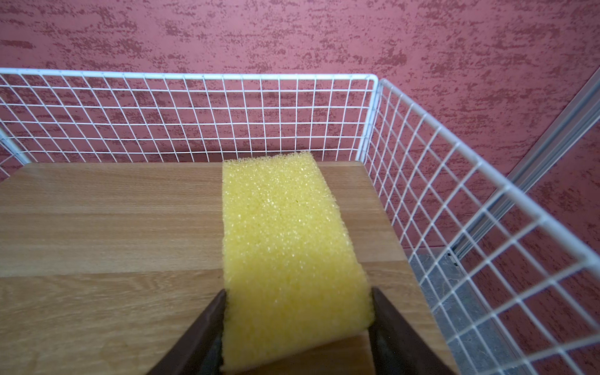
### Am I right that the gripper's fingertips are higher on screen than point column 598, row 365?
Yes

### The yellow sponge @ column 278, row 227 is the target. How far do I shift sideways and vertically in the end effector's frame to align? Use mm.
Left by 7 millimetres, up by 22 millimetres

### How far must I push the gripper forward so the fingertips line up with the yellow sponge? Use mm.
23 millimetres

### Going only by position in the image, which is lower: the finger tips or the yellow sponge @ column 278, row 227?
The finger tips

